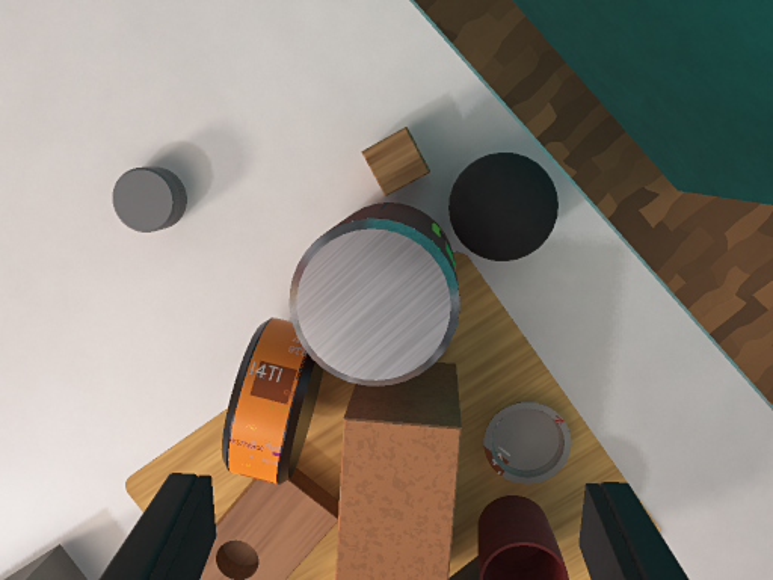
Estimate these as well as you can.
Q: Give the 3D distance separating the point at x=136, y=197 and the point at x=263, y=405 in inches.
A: 5.6
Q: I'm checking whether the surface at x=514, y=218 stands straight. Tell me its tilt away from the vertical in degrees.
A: 80
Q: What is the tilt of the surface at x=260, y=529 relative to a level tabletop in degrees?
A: 0
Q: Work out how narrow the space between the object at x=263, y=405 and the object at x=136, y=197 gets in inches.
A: 3.1
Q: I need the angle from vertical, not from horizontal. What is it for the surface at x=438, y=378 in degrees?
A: 0
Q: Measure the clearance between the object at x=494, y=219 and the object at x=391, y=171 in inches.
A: 0.5
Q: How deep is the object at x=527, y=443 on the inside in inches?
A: 0.2
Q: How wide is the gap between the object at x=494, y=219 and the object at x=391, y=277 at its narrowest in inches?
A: 0.2
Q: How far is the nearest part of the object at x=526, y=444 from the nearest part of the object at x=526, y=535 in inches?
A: 0.4
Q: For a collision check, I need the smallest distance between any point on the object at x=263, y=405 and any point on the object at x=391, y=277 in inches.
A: 0.3
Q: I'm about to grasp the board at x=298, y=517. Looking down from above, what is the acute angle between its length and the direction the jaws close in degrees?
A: 51
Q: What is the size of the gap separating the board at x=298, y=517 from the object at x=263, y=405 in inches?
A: 0.5
